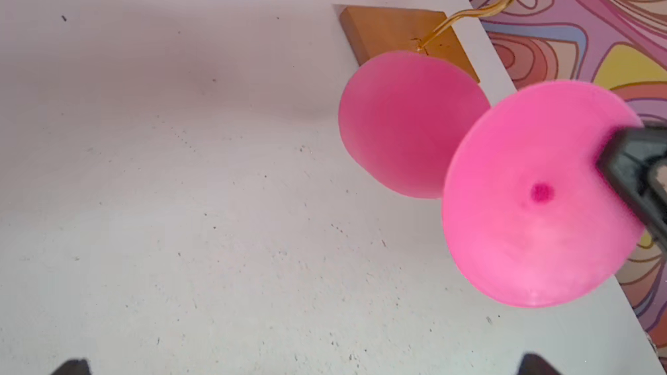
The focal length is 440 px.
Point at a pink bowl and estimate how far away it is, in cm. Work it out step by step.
Position in the image: (540, 228)
Opposite edges: (540, 84), (544, 305)
Size in pixels = √((544 − 540)² + (305 − 84)²) = 221 px
Physical size ≈ 7.3 cm
Distance from the camera = focal length × physical size ÷ size in pixels = 440 × 7.3 ÷ 221 = 14.5 cm
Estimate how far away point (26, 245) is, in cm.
29.4
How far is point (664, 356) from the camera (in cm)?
67.5
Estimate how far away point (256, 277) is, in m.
0.367
